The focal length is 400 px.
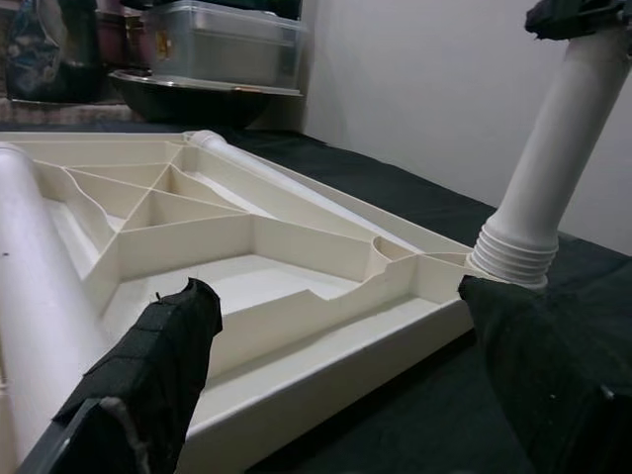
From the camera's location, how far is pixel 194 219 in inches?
13.75

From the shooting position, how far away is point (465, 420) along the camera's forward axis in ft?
0.638

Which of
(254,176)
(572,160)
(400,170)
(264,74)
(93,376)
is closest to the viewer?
(93,376)

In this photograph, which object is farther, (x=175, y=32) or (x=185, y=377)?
(x=175, y=32)

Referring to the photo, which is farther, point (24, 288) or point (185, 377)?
point (24, 288)

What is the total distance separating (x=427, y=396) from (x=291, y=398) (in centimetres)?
8.5

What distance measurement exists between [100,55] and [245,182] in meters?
0.854

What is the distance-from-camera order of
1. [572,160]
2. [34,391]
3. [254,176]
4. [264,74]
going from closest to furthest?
[34,391] < [572,160] < [254,176] < [264,74]

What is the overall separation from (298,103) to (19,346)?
2.995 feet

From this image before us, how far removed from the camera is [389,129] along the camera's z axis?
0.771 m

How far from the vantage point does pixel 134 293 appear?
262 mm

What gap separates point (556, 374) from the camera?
0.222 ft

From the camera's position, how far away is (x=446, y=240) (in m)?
0.335

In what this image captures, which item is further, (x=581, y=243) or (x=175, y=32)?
(x=175, y=32)

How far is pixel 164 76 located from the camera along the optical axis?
0.857 m

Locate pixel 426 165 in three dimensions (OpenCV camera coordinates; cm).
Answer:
(19.7, -12.6, 71.1)

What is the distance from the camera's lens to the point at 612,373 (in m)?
0.061

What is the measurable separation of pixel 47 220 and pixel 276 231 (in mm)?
158

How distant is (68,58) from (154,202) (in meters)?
0.891

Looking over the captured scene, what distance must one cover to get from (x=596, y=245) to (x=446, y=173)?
0.825ft

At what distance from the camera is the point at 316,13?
0.883 metres

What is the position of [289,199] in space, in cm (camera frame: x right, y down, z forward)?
(-2.8, -3.9, 41.6)

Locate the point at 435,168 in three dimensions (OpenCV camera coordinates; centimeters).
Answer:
(20.8, -11.9, 69.7)
